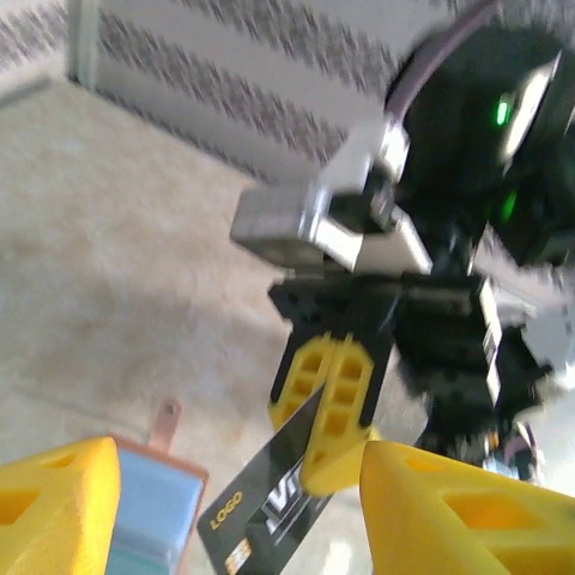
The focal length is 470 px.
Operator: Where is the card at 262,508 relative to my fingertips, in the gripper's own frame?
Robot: Measured from the fingertips in the tool frame, the card at 262,508 lies 0.009 meters right, 0.077 meters down and 0.052 meters forward.
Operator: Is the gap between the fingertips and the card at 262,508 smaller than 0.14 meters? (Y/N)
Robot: Y
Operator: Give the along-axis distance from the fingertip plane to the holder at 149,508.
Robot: Still 0.207 meters.
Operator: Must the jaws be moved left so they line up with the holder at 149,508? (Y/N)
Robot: Y
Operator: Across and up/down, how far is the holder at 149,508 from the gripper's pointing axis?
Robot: Move the gripper 0.076 meters left and 0.268 meters down.
